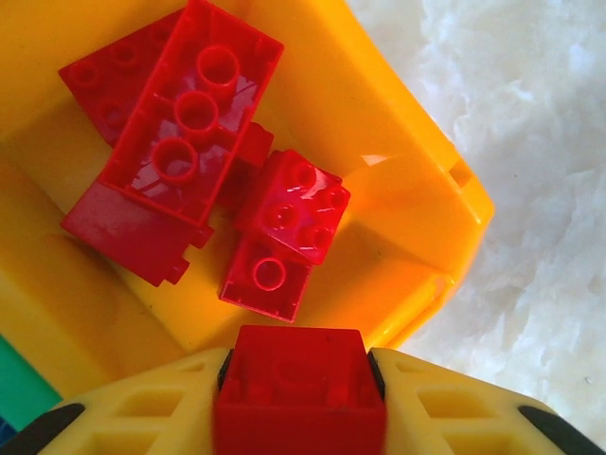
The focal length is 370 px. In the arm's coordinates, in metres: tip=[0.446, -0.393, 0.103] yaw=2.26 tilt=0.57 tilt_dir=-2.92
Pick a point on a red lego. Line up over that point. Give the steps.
Red lego: at (299, 403)
Going straight down, the gripper lands at: (299, 366)
Offset right in the image: about -0.006 m
Offset up in the image: about -0.001 m
Image right, in the arm's axes = (cos(yaw), sin(yaw)) = (cos(2.26), sin(2.26)) = (-0.636, 0.772)
Image up, in the arm's axes = (-sin(yaw), cos(yaw)) = (-0.772, -0.636)
Move = offset right * image right + offset up * image up = -0.006 * (-0.636, 0.772) + (-0.001) * (-0.772, -0.636) = (0.005, -0.004) m
New position = tip + move = (0.446, -0.393) + (0.005, -0.004) = (0.451, -0.397) m
Distance to move = sqrt(0.005^2 + (-0.004)^2) = 0.006 m
Already lined up (within 0.02 m)? 0.006 < 0.02, so yes
